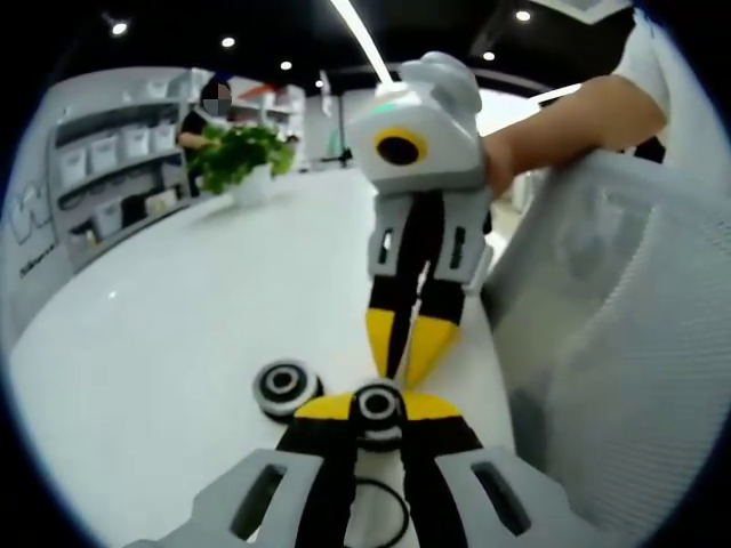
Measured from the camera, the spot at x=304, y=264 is 309 millimetres away.
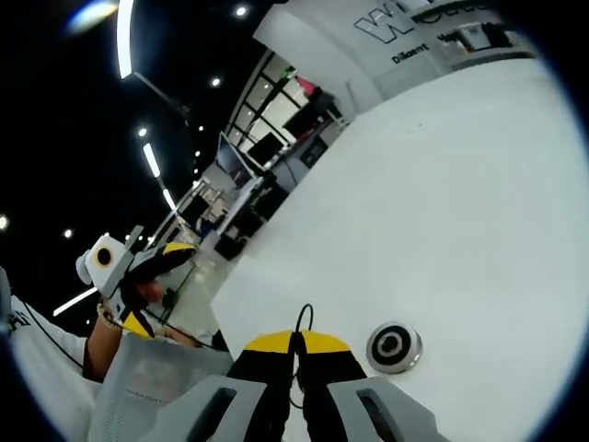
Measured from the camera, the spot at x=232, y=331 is 327 millimetres away.
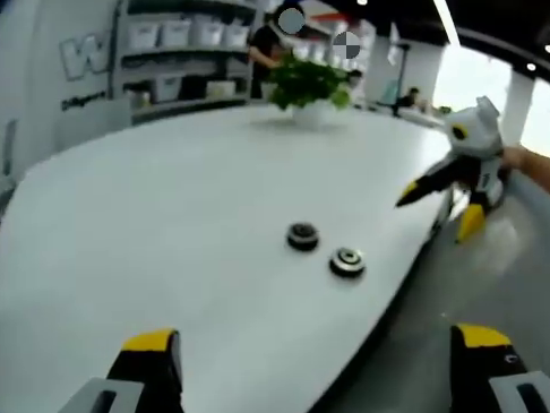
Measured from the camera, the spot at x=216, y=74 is 2508 millimetres away.
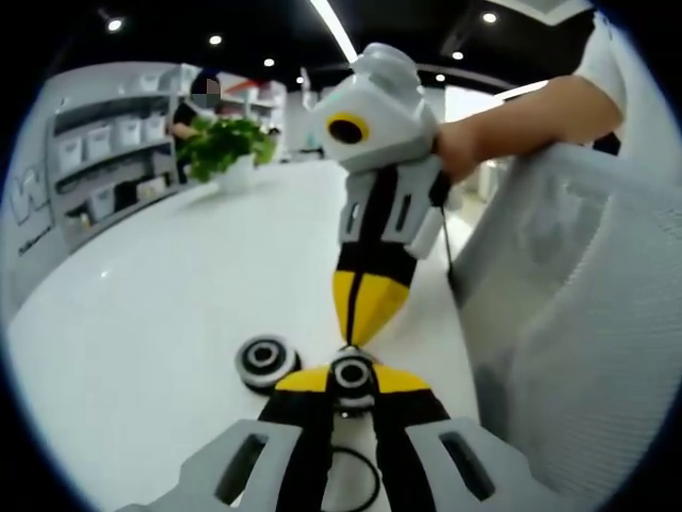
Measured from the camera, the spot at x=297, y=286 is 230 millimetres away.
